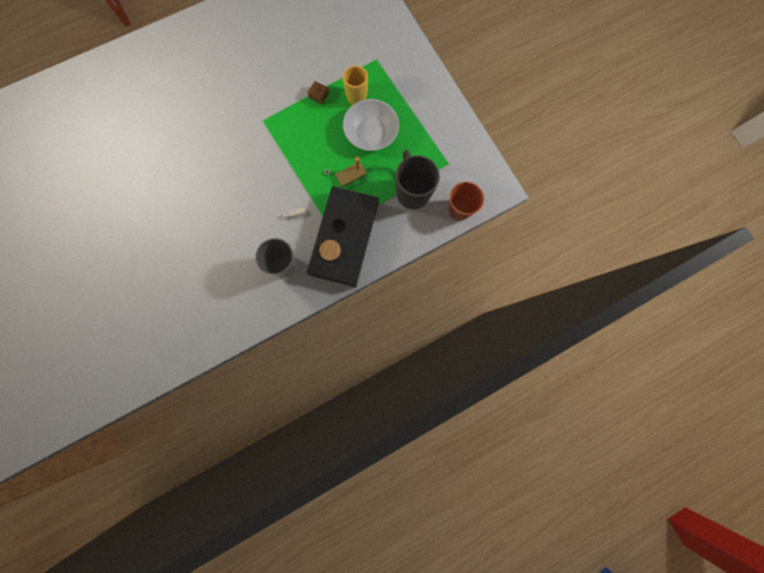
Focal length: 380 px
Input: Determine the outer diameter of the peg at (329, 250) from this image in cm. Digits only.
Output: 4.8
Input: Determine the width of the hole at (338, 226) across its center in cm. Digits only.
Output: 3.5
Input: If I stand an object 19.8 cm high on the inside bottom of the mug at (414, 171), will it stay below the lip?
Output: No.
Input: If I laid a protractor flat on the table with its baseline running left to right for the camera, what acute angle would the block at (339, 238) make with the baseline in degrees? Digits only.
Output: 76
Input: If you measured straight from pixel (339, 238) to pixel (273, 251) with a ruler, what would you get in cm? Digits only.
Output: 15.7
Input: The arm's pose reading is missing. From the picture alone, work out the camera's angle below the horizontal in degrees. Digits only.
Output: 80
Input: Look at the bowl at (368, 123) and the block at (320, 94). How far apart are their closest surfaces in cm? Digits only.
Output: 8.0
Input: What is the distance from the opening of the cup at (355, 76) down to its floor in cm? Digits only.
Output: 7.4
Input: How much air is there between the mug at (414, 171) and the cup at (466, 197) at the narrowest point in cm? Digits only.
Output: 3.5
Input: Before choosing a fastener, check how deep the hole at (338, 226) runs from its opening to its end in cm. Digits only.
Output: 1.8
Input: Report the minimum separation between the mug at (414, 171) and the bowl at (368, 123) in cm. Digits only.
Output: 5.0
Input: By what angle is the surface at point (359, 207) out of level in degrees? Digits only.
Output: 0
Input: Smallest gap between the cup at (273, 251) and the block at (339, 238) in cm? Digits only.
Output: 3.1
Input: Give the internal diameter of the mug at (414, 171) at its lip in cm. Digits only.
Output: 9.1
